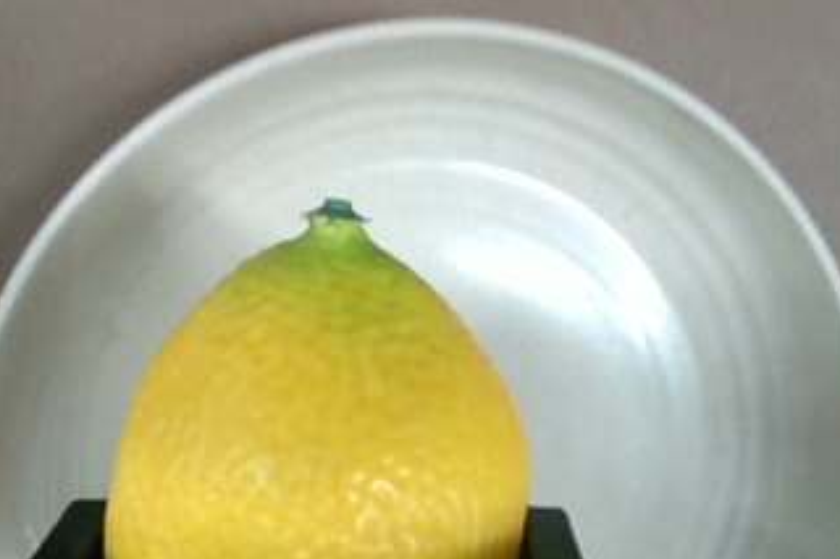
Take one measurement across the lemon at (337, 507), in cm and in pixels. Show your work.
Actual size ≈ 5.6 cm
Edges: (106, 507), (526, 507)
Size in the image = 526 − 106 = 420 px
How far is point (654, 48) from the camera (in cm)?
23.8
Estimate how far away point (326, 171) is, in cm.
21.8
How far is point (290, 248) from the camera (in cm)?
14.9
